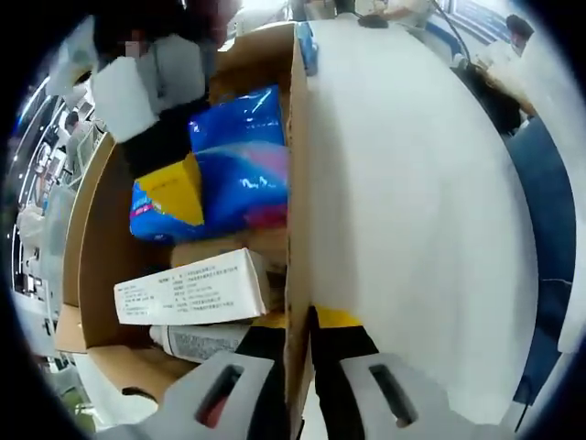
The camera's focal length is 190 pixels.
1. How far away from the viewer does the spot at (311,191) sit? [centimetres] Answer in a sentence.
Measured from the camera, the spot at (311,191) is 15.4 centimetres away.
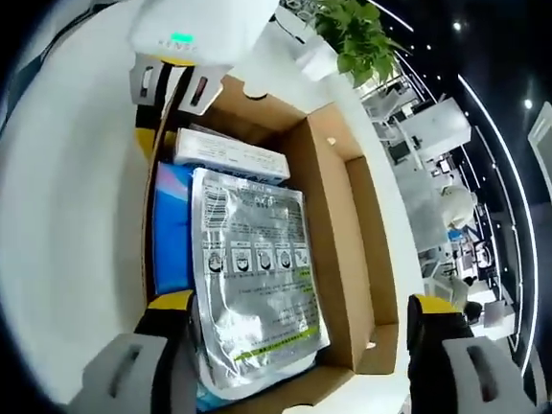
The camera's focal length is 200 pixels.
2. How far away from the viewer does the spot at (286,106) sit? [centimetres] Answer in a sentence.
Measured from the camera, the spot at (286,106) is 20.6 centimetres away.
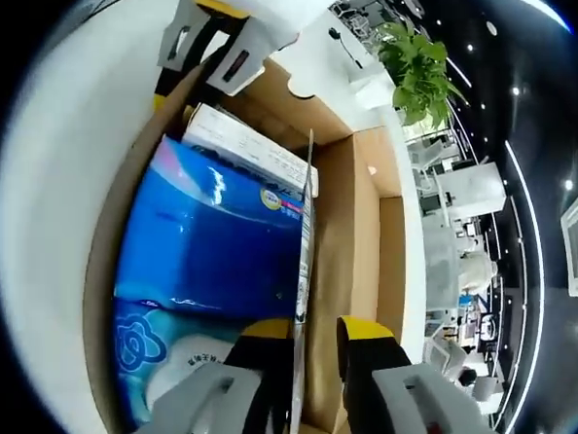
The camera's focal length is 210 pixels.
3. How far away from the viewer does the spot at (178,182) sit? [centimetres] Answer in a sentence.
Measured from the camera, the spot at (178,182) is 10.0 centimetres away.
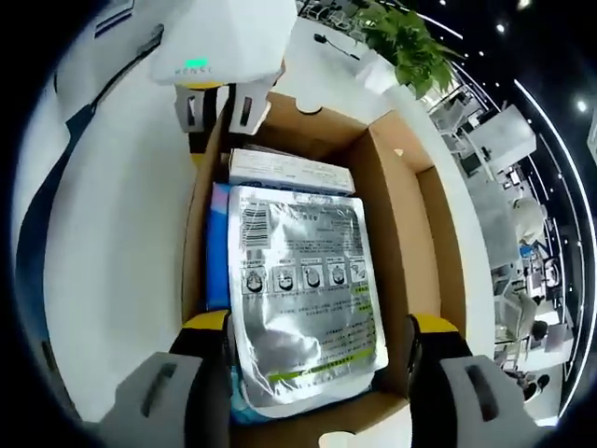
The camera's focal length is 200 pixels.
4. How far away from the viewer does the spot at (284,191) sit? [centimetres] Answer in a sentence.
Measured from the camera, the spot at (284,191) is 15.1 centimetres away.
